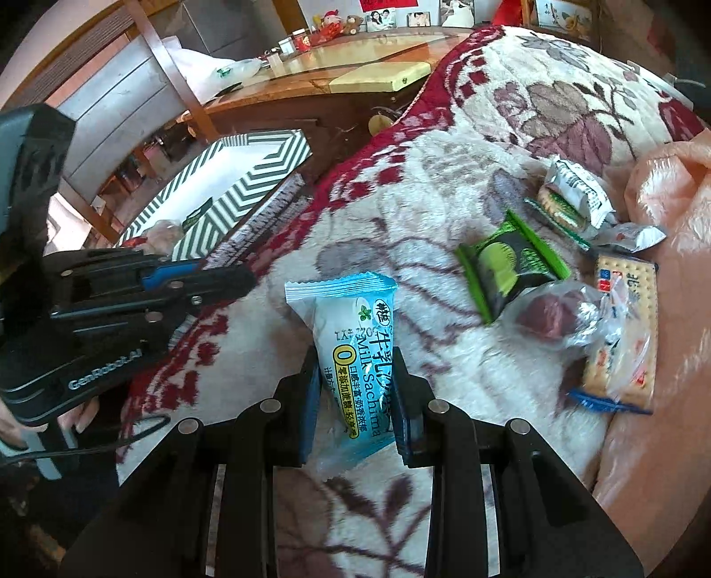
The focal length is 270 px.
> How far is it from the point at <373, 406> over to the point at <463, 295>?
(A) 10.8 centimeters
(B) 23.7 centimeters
(A) 10.8 centimeters
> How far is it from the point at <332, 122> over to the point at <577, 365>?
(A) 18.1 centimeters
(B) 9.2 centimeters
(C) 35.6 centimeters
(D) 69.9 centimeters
(D) 69.9 centimeters
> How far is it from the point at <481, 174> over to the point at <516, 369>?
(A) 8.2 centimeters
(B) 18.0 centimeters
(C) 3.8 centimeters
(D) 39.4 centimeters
(B) 18.0 centimeters
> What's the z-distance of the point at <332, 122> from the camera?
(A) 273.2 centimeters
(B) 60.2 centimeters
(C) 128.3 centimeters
(B) 60.2 centimeters
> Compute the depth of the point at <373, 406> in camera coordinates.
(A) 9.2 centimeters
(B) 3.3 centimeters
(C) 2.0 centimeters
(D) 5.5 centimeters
(A) 9.2 centimeters
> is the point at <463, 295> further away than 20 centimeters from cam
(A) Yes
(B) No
(B) No
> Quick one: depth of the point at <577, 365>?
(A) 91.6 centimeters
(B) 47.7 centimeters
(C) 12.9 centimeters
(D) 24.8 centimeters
(C) 12.9 centimeters
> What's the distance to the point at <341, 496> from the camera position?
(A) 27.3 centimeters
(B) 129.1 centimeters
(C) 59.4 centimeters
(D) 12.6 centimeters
(D) 12.6 centimeters
